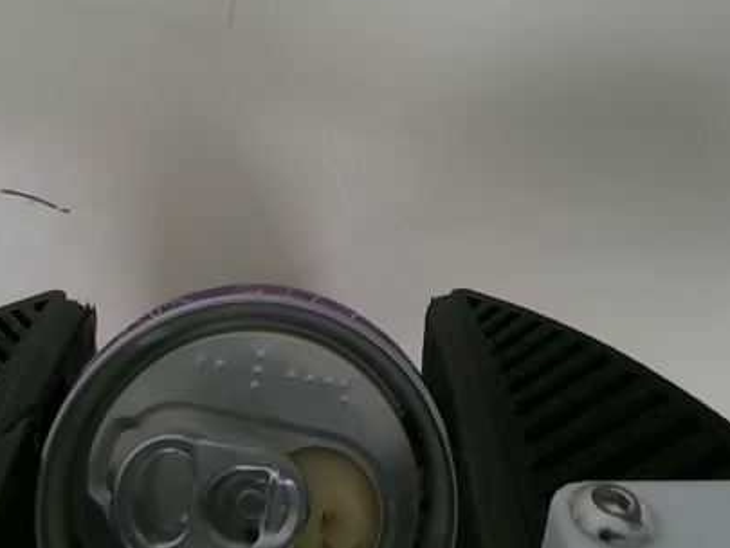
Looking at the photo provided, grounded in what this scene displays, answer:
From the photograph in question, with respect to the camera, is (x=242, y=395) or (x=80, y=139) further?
(x=80, y=139)

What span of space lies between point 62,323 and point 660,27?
0.839 feet

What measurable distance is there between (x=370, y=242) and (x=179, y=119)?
0.079m

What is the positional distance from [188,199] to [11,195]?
0.190ft

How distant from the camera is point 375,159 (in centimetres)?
25.1

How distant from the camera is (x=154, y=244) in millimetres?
234

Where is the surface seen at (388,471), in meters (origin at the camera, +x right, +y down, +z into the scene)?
(0.003, 0.028, 0.102)

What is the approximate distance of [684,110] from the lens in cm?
28.0

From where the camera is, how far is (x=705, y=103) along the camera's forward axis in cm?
28.2

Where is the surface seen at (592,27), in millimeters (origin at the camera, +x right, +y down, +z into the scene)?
(86, -94, 271)

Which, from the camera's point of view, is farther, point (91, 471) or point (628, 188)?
point (628, 188)

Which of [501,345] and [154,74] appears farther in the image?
[154,74]

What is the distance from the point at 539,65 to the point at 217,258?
14.0 centimetres

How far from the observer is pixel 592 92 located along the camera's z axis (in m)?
0.271

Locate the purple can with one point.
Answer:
[256,503]

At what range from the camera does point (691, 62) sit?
0.280 metres

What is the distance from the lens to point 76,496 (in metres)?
0.094

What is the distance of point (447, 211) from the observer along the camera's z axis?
0.845 ft
